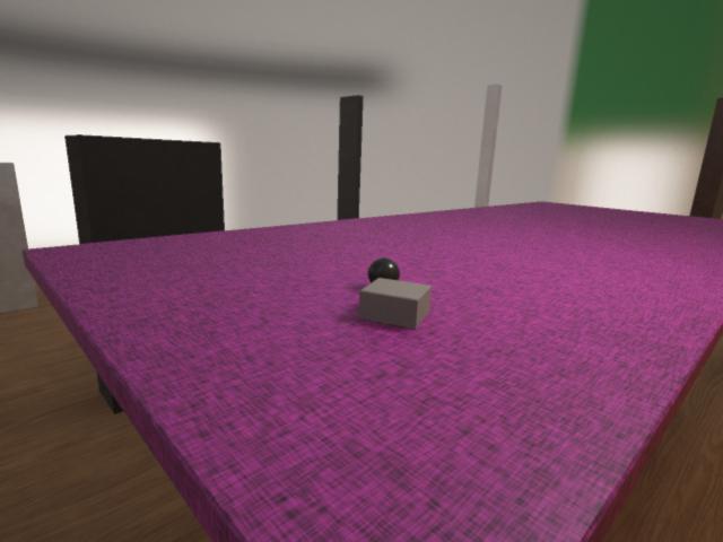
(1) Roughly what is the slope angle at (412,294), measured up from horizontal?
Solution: About 2°
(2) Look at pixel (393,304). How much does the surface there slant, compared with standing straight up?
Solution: About 0°
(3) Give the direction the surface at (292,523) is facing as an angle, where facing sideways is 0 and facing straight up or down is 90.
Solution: About 90°
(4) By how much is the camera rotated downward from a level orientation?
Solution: About 15°
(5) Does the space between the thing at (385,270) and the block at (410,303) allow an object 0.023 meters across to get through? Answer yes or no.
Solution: Yes
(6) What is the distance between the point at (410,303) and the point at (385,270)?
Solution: About 0.118 meters
